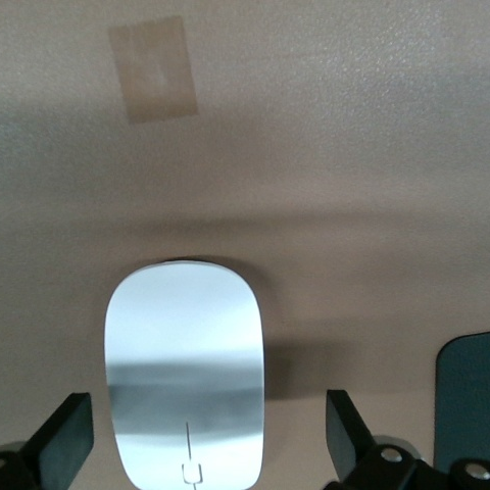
1. Operator question: how far should I jog the arm left/right and up/down to center on the small white oval mouse?
1 cm to the left and 2 cm up should do it.
